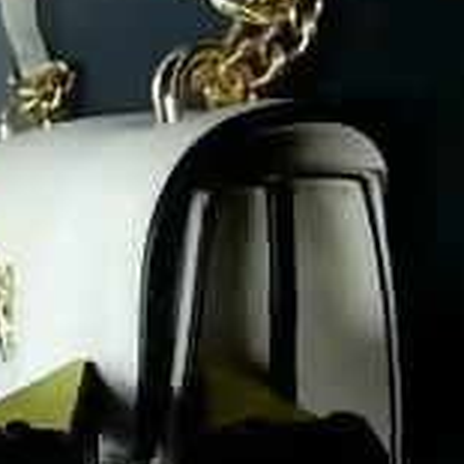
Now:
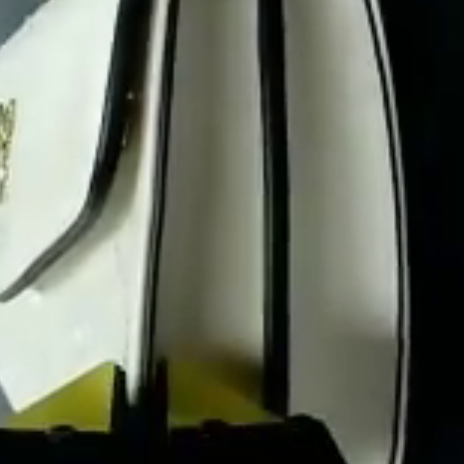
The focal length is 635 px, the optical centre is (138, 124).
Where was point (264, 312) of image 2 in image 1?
moved
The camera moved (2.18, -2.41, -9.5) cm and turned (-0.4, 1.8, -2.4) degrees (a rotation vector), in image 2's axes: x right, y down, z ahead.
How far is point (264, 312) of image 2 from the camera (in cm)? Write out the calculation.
In image 1: it moved, so can't triangulate
Depth ≈ 10.6 cm
